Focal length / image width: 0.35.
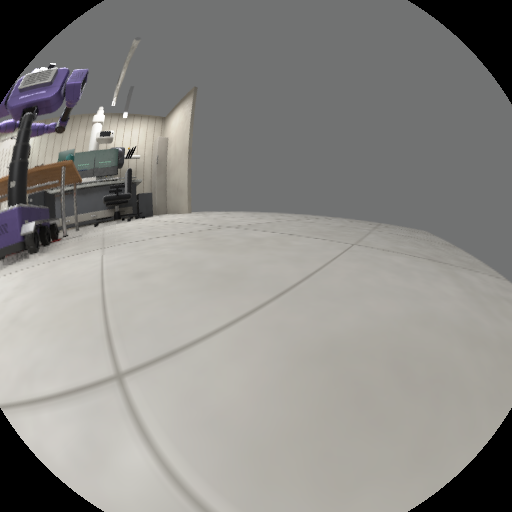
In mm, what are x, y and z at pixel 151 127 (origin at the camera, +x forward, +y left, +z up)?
(3478, 2903, 3569)

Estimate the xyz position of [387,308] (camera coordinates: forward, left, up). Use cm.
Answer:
(16.2, -15.2, -6.1)

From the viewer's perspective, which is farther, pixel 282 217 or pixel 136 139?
pixel 136 139

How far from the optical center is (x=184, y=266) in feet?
1.01

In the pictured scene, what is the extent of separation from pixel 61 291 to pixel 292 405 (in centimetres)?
35.8

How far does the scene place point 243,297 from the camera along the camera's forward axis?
8.08 inches

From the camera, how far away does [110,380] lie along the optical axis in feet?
0.24

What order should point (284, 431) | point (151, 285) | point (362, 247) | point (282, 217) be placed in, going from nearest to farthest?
point (284, 431)
point (151, 285)
point (362, 247)
point (282, 217)

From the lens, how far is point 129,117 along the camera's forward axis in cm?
290.0

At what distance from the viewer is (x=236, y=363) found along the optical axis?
11.0 centimetres

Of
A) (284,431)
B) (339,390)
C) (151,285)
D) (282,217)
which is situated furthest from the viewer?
(282,217)

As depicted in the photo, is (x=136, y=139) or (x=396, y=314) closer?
(x=396, y=314)

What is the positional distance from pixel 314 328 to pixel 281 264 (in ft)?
0.60

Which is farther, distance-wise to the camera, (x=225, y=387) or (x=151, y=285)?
(x=151, y=285)

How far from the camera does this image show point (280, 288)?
0.23 metres

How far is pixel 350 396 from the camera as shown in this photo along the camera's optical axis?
0.07 m

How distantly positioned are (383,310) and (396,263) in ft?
0.78

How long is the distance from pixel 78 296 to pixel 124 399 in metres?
0.21

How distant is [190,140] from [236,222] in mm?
3021

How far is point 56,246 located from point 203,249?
3.379 ft

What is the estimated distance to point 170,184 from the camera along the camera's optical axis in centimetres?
375.1

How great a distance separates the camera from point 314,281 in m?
0.25

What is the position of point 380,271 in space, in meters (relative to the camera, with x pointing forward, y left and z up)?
(0.276, -0.230, -0.029)
